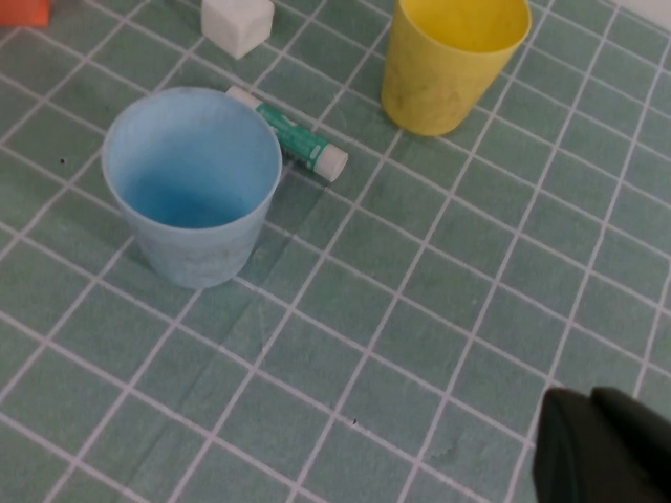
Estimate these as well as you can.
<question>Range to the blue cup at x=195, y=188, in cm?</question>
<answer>35.7 cm</answer>
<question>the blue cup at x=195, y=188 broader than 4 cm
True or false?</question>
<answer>true</answer>
